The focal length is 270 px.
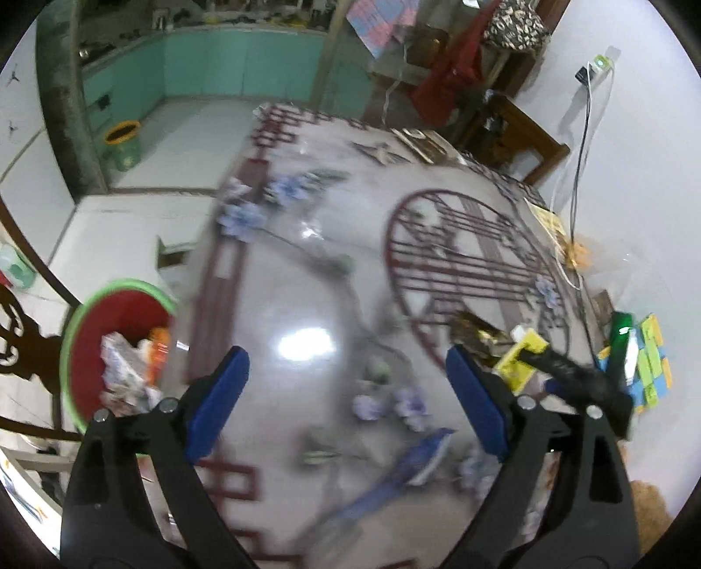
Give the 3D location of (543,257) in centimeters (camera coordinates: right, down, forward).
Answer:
(45.6, -4.1, 51.4)

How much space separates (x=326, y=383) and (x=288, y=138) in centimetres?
43.0

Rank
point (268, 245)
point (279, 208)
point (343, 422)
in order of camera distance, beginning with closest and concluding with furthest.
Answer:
point (343, 422) → point (268, 245) → point (279, 208)

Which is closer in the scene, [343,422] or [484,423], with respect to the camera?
[484,423]

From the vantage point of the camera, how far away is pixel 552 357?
19.9 centimetres

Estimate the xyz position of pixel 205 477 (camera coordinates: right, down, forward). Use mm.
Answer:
(-130, 184, 165)

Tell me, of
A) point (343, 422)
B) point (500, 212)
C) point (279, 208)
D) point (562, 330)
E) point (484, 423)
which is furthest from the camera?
point (500, 212)

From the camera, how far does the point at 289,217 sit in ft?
1.16

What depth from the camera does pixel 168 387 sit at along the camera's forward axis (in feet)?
0.66

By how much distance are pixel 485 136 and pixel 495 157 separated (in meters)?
0.11

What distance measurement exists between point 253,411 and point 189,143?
1910 mm

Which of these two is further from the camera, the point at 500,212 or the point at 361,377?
the point at 500,212

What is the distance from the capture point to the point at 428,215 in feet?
1.46

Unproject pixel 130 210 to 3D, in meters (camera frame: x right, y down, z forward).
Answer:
(-1.187, -0.349, 1.078)

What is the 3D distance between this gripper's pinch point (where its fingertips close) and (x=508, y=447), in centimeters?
8.9

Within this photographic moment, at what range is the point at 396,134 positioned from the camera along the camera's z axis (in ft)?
1.87

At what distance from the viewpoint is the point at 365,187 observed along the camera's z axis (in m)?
0.44

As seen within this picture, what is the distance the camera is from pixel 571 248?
1.678ft

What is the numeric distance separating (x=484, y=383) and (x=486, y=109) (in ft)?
3.90

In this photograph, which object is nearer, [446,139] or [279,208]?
[279,208]

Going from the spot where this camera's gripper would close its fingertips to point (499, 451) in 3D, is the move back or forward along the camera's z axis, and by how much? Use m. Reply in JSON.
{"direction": "back", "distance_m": 0.070}

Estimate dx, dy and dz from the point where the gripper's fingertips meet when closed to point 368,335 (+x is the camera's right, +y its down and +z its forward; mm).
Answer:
(21, 32, 163)

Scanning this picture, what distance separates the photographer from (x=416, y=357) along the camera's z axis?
0.964ft

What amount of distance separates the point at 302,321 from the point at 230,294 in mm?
84

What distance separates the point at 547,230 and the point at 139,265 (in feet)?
5.09

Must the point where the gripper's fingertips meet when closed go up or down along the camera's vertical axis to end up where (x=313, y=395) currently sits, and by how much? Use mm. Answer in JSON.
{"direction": "down", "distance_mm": 82}

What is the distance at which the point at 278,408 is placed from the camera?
225mm
